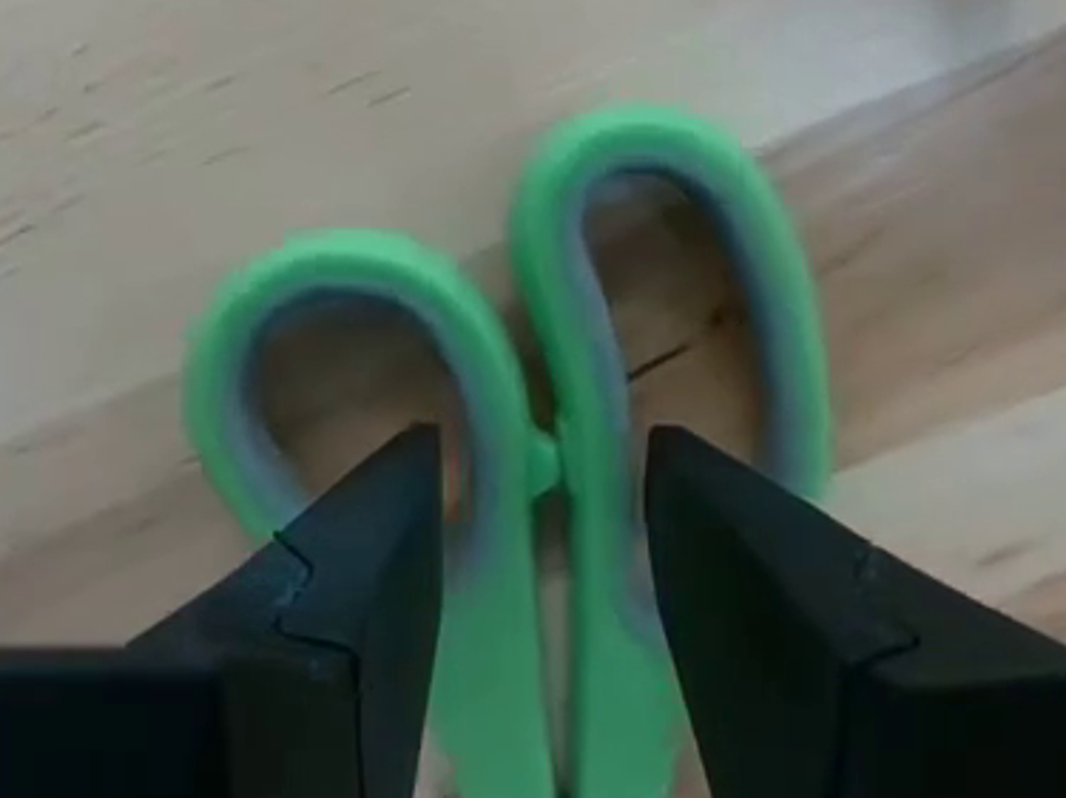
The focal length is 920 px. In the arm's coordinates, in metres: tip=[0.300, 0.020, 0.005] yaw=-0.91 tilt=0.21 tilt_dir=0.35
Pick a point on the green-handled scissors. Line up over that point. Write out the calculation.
Green-handled scissors: at (524, 410)
Where the gripper would land: (553, 468)
Offset right in the picture ~ -0.004 m
Offset up in the picture ~ 0.008 m
Picture right, in the arm's axes = (cos(yaw), sin(yaw)) = (cos(-0.91), sin(-0.91)) = (0.614, -0.790)
Picture up, in the arm's axes = (-sin(yaw), cos(yaw)) = (0.790, 0.614)
Move = offset right * picture right + offset up * picture up = -0.004 * (0.614, -0.790) + 0.008 * (0.790, 0.614) = (0.004, 0.008) m
Target = tip + move = (0.300, 0.020) + (0.004, 0.008) = (0.304, 0.028) m
Distance to move = sqrt(0.004**2 + 0.008**2) = 0.009 m
Lined up before moving (within 0.02 m)? 0.009 < 0.02, so yes
